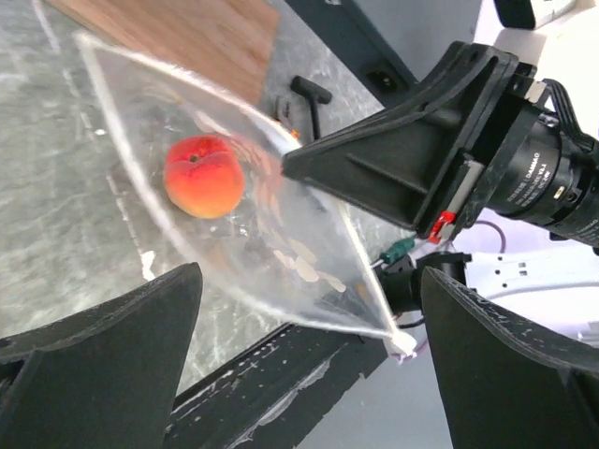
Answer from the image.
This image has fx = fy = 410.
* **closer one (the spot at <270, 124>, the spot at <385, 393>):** The spot at <270, 124>.
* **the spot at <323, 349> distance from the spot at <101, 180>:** 318 millimeters.
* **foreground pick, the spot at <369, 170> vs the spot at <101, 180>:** The spot at <369, 170>.
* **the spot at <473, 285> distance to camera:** 499 millimeters.
